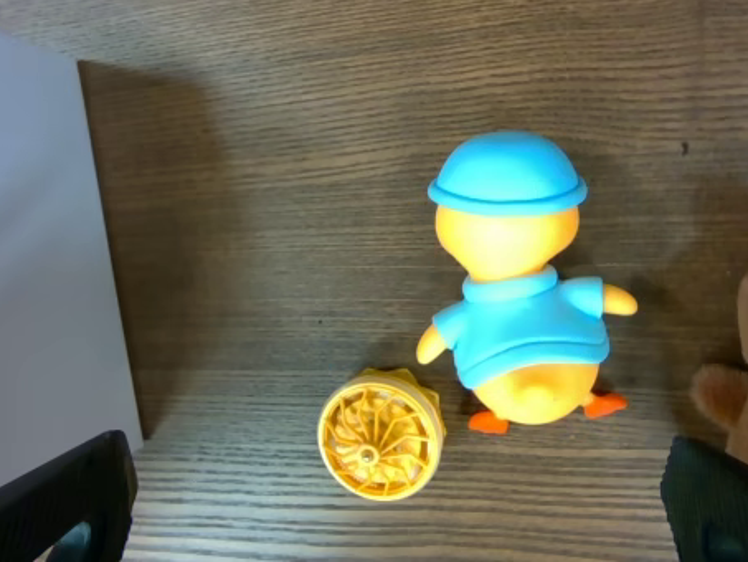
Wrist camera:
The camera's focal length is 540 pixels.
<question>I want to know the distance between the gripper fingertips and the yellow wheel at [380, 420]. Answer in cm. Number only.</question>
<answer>12.1</answer>
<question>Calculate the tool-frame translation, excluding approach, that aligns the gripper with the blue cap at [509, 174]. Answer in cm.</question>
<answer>3.4 right and 2.5 up</answer>
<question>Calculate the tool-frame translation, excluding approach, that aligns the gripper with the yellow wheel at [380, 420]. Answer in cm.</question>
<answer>0.9 left and 7.4 down</answer>
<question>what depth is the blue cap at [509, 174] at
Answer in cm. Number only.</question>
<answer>17.3</answer>
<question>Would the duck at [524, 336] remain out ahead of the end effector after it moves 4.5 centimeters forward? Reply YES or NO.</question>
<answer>YES</answer>
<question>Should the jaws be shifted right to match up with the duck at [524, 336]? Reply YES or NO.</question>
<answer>YES</answer>
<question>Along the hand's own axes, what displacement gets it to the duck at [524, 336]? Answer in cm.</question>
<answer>4.0 right, 2.4 down and 7.9 forward</answer>
